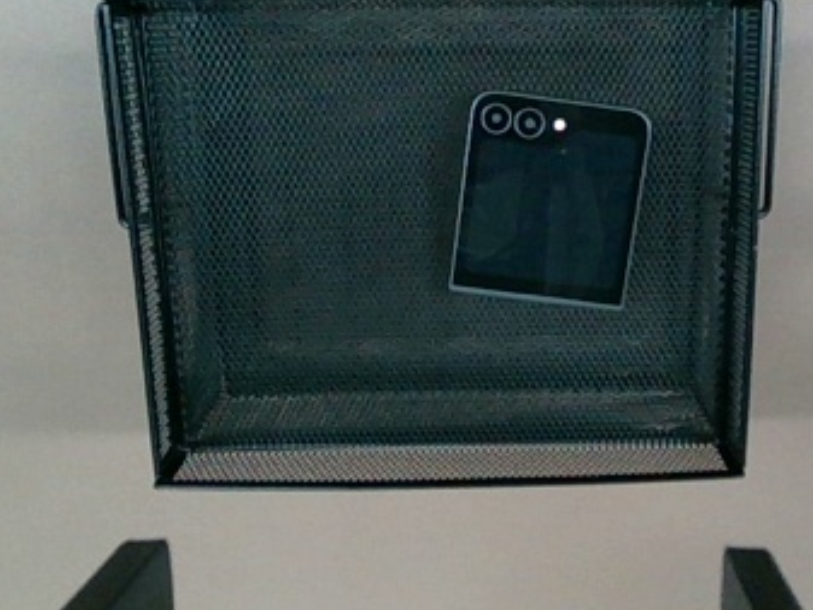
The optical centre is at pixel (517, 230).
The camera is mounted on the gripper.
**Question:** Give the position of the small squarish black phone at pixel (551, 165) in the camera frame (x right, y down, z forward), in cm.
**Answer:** (1.3, -2.6, 36.9)

